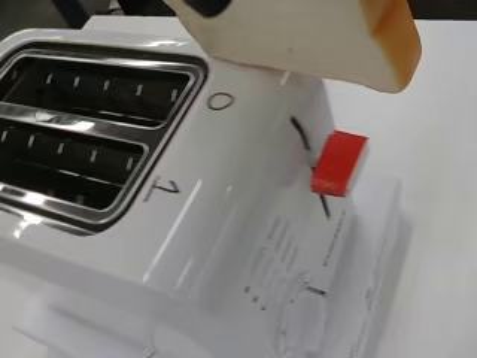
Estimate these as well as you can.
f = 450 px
Range to the red lever in inches? Just the number.
9.2
How long is the red lever in reality in inches? Just the number.
1.4
What's the actual width across the red lever in inches? Just the number.
0.8
